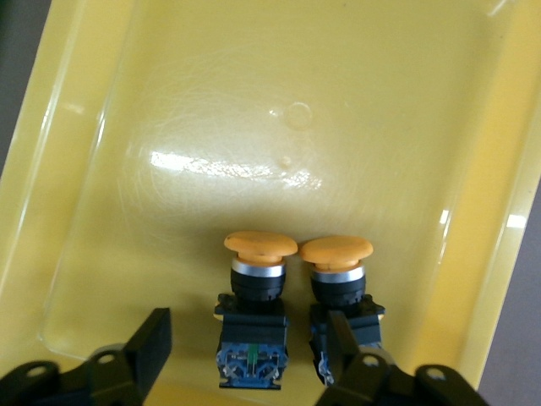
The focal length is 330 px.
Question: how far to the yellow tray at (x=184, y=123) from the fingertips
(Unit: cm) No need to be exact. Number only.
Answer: 12

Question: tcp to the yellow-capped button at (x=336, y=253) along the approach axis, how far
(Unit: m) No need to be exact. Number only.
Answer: 0.01

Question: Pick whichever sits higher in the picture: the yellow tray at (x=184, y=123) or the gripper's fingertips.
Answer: the yellow tray at (x=184, y=123)

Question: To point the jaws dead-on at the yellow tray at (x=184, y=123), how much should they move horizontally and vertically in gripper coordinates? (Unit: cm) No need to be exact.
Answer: 4 to the left, 10 up

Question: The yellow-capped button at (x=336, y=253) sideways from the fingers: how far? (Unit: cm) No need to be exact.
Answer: 4 to the right

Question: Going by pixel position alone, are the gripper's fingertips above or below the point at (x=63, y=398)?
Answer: above

